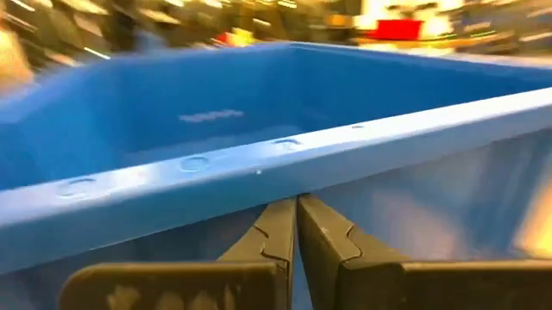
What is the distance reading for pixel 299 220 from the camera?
93 mm

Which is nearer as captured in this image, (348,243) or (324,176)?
(348,243)

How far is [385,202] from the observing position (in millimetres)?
131

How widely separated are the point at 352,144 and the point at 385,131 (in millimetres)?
18

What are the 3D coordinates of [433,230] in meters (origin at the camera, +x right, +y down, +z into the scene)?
(0.087, 0.042, 0.152)

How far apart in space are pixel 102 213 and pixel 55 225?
0.012 metres

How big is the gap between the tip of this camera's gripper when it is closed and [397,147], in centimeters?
4.3

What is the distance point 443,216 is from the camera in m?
0.150

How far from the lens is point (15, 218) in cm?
7.4

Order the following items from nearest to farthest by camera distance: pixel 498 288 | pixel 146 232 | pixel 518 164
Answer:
pixel 498 288, pixel 146 232, pixel 518 164

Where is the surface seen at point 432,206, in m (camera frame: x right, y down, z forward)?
(0.082, 0.027, 0.144)

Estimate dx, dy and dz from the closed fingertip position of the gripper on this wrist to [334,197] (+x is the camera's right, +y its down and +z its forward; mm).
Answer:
(14, 0, 8)

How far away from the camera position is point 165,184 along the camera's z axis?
0.083 metres

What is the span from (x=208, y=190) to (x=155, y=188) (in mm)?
15

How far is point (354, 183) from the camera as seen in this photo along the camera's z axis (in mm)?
119

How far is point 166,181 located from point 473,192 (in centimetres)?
15.6

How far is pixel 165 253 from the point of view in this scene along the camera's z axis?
0.102m

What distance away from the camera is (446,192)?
5.66 inches

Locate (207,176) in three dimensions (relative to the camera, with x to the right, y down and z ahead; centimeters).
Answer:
(-2.1, 0.7, 8.7)

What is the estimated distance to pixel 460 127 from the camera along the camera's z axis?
0.392ft

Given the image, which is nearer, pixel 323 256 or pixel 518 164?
pixel 323 256

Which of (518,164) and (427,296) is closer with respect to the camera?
(427,296)

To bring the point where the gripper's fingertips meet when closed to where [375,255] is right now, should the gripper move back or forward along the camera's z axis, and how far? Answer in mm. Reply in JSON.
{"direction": "back", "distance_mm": 48}

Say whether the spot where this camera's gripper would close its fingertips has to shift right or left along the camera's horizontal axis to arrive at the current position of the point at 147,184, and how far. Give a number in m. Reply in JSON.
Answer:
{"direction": "left", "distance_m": 0.048}

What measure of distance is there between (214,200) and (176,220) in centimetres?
1.3

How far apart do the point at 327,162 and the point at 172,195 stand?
2.09 inches

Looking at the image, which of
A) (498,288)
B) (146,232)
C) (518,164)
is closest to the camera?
(498,288)
